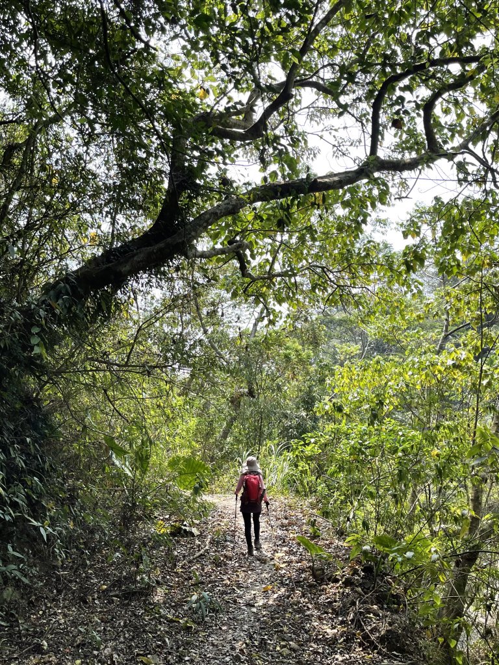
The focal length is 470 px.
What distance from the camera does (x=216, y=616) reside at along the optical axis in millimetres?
5164

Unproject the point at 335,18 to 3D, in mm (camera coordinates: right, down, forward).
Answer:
(1212, -4424, 6551)

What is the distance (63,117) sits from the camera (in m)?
5.03

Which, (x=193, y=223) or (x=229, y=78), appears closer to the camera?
(x=229, y=78)

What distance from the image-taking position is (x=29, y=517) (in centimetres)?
450

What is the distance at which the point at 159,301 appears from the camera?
21.0 ft

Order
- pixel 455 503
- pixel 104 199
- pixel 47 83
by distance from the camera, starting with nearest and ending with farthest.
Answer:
pixel 47 83 → pixel 104 199 → pixel 455 503

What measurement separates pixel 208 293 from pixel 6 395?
154 inches

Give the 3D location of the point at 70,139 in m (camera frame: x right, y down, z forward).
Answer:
(-2.12, -2.28, 5.50)

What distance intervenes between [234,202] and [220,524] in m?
5.46

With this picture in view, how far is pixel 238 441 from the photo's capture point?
1293cm

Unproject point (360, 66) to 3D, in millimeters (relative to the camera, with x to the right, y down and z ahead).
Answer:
(1160, -2786, 4871)

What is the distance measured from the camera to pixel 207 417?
38.2 ft

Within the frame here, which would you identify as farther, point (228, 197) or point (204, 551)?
point (204, 551)

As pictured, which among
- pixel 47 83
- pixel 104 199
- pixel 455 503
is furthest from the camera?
pixel 455 503

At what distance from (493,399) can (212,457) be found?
7643 millimetres

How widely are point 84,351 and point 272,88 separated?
3208mm

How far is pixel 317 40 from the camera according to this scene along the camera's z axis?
675 centimetres

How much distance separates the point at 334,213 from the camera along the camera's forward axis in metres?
7.07

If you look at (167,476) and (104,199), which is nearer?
(104,199)

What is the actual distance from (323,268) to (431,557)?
3.72m

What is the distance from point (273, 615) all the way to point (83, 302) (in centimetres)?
405

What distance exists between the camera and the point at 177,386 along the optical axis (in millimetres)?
6191
